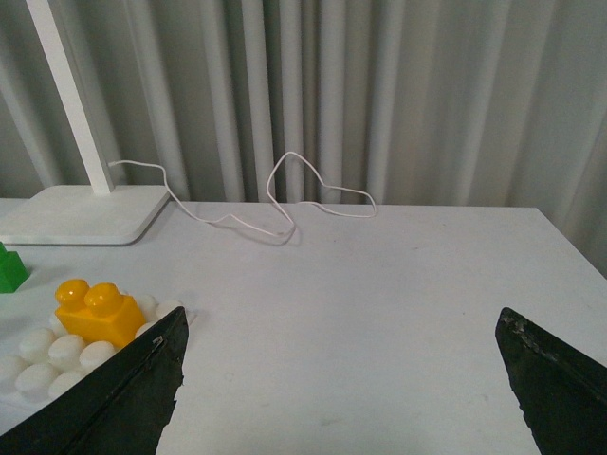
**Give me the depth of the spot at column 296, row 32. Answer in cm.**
49.8

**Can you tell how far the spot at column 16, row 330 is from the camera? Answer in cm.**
37.6

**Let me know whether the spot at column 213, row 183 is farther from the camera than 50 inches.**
Nope

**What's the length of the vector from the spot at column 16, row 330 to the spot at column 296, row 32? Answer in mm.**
474

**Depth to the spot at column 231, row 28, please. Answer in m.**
0.529

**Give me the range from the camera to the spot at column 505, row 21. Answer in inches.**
18.6

